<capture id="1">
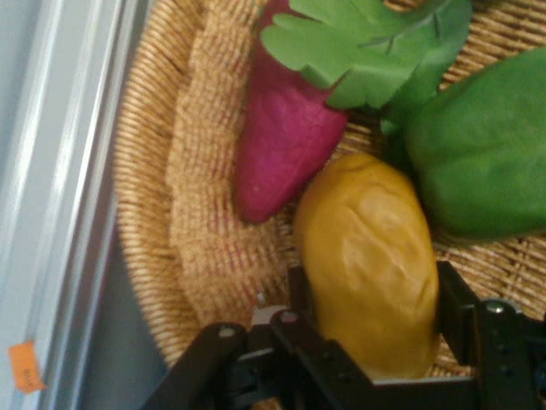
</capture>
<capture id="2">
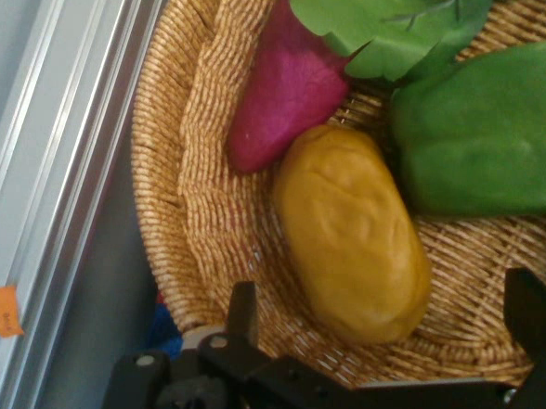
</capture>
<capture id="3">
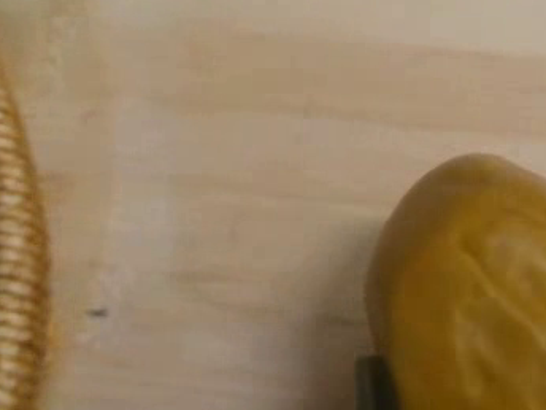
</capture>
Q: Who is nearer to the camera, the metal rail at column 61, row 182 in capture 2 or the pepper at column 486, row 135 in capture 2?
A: pepper
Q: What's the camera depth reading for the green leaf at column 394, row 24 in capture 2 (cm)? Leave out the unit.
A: 23
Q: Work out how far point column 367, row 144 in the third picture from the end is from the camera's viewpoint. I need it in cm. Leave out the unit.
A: 25
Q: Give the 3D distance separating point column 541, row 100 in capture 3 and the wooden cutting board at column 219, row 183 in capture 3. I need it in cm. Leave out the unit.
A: 9
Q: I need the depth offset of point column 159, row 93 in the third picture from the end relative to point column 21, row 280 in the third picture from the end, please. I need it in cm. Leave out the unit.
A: -15
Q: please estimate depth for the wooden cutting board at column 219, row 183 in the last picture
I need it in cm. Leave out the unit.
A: 26
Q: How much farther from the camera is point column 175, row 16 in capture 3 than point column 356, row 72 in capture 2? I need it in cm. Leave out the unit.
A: 5
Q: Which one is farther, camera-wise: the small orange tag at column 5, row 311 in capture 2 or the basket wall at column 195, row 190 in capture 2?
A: small orange tag
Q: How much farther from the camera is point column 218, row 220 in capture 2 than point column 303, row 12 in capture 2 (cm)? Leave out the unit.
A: 4
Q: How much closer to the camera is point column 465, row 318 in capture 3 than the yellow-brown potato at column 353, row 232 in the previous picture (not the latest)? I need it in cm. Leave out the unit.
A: 5
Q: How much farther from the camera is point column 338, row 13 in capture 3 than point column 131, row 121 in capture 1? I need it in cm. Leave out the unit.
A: 7
